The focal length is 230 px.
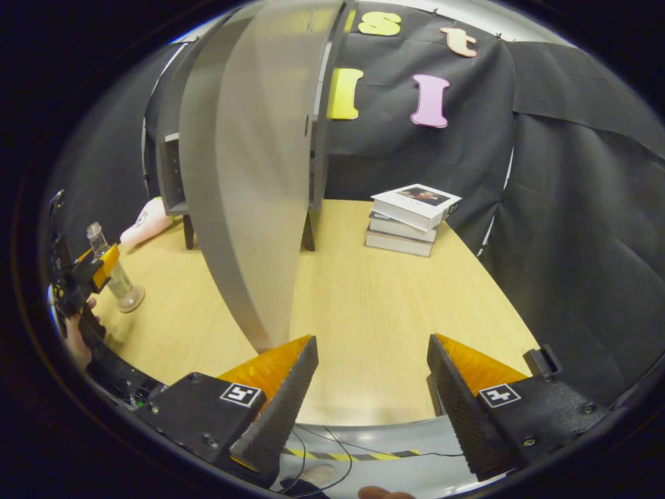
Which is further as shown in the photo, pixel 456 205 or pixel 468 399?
pixel 456 205

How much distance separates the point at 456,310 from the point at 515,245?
704mm

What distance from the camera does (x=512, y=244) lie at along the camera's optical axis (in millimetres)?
739

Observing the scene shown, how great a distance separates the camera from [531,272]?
2.083 ft

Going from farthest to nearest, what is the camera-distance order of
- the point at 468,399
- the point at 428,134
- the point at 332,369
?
the point at 428,134, the point at 332,369, the point at 468,399

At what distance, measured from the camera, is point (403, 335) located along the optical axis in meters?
0.308

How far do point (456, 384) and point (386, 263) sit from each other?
1.328 feet

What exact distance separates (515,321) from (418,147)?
73.3 cm

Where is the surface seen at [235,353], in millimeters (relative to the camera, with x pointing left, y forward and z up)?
(154, 276, -171)

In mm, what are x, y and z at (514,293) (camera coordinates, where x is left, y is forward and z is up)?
(-804, 726, -225)

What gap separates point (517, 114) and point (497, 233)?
0.696 metres

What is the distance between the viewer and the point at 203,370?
241 mm

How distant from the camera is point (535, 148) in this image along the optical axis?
0.524 m

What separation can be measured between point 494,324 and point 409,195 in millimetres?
397

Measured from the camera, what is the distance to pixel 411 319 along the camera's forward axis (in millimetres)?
334

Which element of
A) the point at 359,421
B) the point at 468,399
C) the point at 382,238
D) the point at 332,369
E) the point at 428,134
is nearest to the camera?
the point at 468,399

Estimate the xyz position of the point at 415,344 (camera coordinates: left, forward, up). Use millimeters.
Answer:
(-121, 291, -166)

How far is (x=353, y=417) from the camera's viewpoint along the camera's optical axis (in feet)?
0.649

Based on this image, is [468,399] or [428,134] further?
[428,134]

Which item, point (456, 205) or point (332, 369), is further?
point (456, 205)

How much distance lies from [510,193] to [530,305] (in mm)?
586

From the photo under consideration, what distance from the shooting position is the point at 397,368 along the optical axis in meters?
0.259

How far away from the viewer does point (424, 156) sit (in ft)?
2.378
